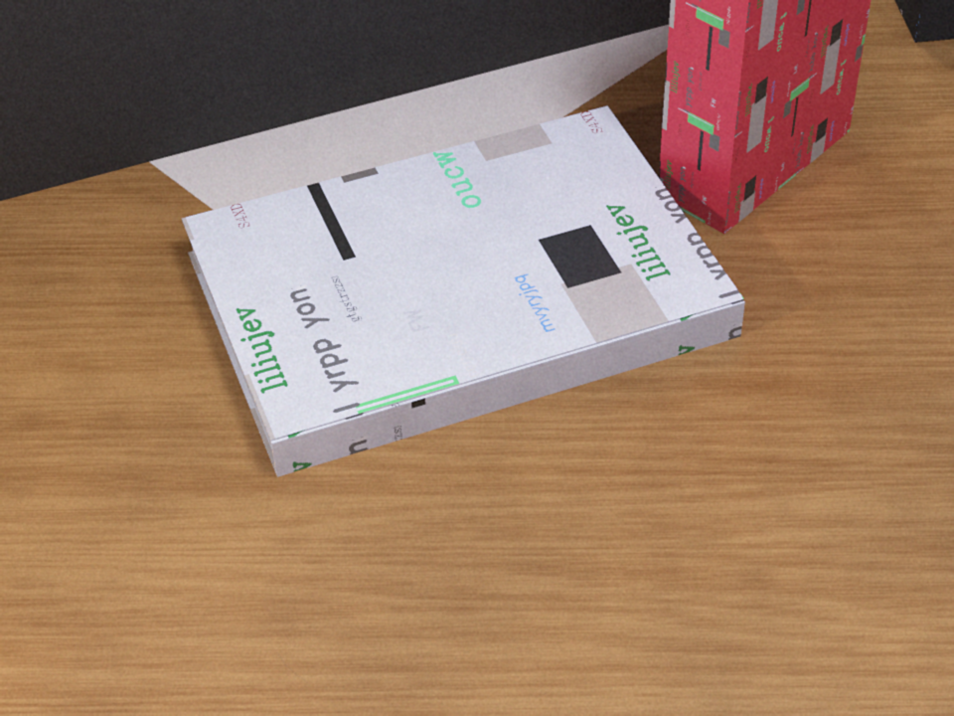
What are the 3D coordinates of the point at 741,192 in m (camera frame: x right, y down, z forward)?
(0.110, -0.069, 0.729)

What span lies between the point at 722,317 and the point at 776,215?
0.082m

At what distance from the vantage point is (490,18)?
0.797m

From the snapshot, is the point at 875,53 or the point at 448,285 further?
the point at 875,53

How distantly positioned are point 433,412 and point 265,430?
0.210 feet

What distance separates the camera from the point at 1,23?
704mm

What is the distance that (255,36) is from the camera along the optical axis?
0.755m

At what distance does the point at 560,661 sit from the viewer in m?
0.592

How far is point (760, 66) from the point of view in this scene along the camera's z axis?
2.248 feet

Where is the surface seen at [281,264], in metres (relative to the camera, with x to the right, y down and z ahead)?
(-0.078, -0.038, 0.702)

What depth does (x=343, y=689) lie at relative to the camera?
587 mm

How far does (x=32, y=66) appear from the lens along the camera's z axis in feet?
2.372

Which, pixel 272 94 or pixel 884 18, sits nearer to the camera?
pixel 272 94

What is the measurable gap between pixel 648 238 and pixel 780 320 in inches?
2.45

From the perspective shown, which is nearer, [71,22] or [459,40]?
[71,22]

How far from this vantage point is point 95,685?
59.0 centimetres

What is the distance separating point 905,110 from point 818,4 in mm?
115
